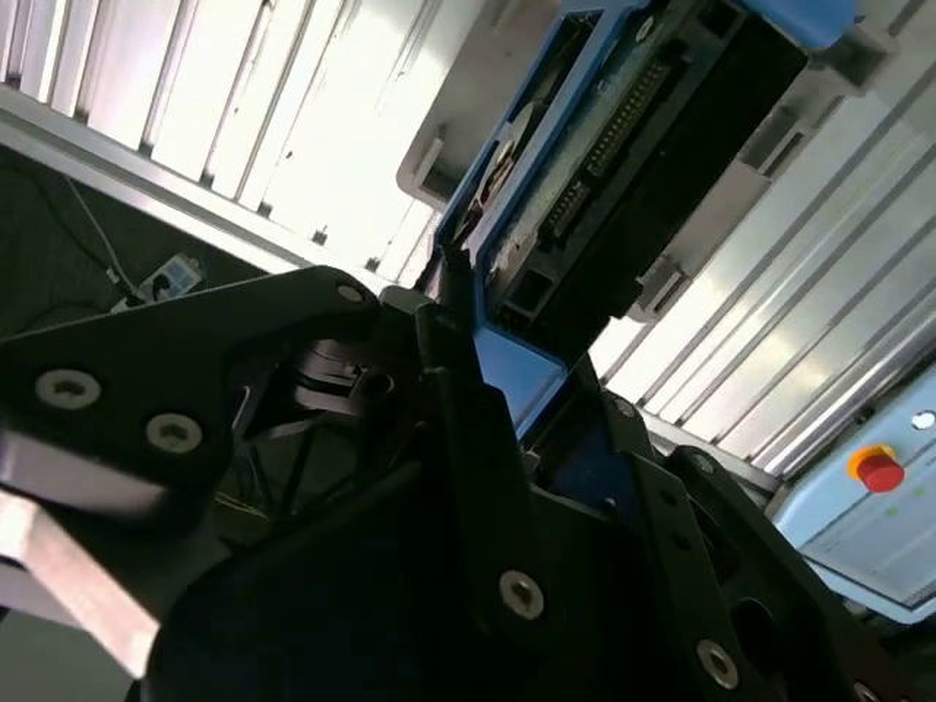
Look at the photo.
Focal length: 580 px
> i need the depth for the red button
Approx. 0.436 meters.
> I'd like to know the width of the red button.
Approx. 0.029 meters.
